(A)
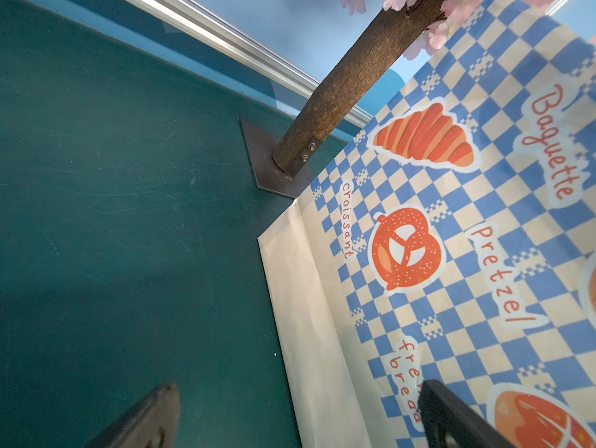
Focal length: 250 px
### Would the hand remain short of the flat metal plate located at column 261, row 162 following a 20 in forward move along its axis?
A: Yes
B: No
B

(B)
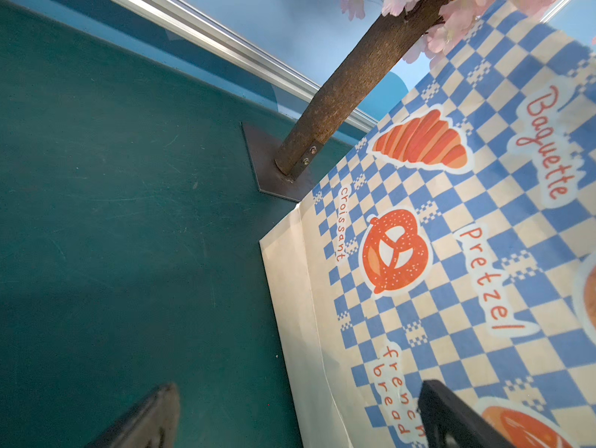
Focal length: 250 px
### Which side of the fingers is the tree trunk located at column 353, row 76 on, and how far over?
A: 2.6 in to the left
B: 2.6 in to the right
B

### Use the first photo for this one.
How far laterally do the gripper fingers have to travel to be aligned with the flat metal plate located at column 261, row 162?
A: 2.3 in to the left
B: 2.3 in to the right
A

